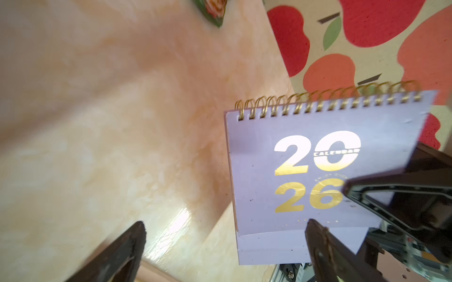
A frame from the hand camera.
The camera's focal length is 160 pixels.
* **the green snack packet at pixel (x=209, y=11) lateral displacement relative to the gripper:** Left: 2.2 centimetres
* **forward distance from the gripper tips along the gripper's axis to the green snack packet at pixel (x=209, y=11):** 25.9 centimetres
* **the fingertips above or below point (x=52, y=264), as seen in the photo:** Above
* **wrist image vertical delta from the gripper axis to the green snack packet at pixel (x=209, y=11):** Up: 14.5 centimetres
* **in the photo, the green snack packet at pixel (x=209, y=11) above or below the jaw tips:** Above
